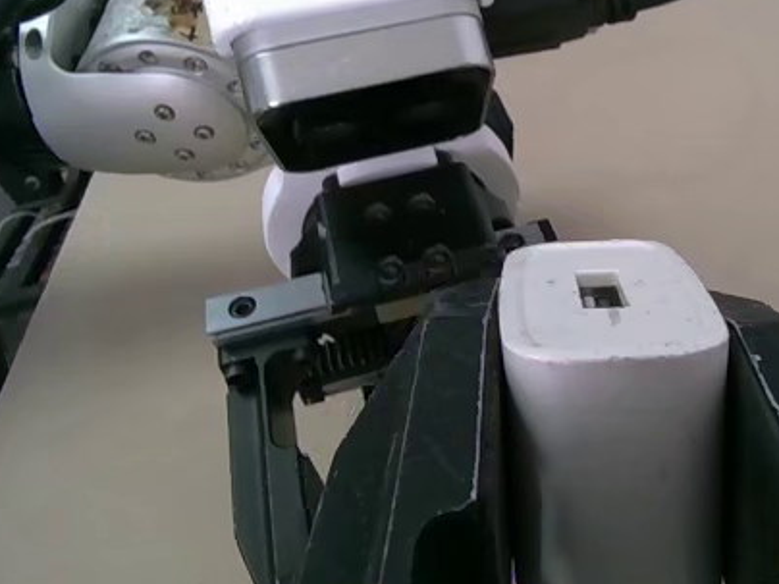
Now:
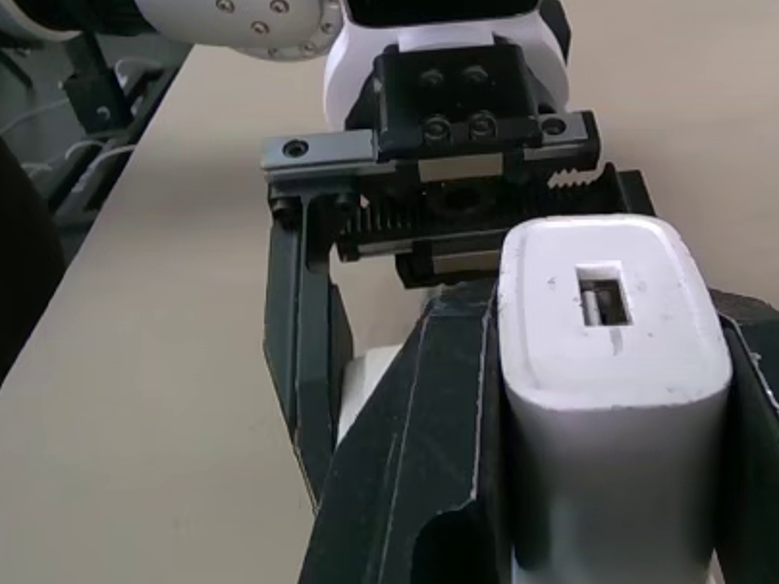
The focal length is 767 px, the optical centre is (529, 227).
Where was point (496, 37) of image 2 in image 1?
[439, 154]
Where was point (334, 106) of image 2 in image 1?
[277, 244]
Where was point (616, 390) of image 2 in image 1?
moved
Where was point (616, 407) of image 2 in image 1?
moved
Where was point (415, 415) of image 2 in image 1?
on the gripper
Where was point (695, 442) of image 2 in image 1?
on the gripper
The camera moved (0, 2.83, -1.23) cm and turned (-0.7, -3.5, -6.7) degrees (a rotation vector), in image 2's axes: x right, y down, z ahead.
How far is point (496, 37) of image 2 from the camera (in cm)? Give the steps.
Same point in image 1: (439, 154)
Lens distortion: small
Corrected for the turn = (439, 154) rotated by (0.7, 3.5, 6.7) degrees = (496, 138)
Shift in y = 138 - 37 = 101 px
Pixels from centre = 138 - 227 = -89 px
Depth = (focal length * move down - pixels from centre * move ahead) / shift = (767 * 2.83 - (-89) * (-1.23)) / 101 = (2170.61 - 109.47) / 101 = 2061.14 / 101 = 20.4 cm
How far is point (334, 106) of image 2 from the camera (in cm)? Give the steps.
Same point in image 1: (277, 244)
Lens distortion: small
Corrected for the turn = (277, 244) rotated by (0.7, 3.5, 6.7) degrees = (328, 208)
Shift in y = 208 - 106 = 102 px
Pixels from centre = 208 - 227 = -19 px
Depth = (focal length * move down - pixels from centre * move ahead) / shift = (767 * 2.83 - (-19) * (-1.23)) / 102 = (2170.61 - 23.37) / 102 = 2147.24 / 102 = 21.1 cm
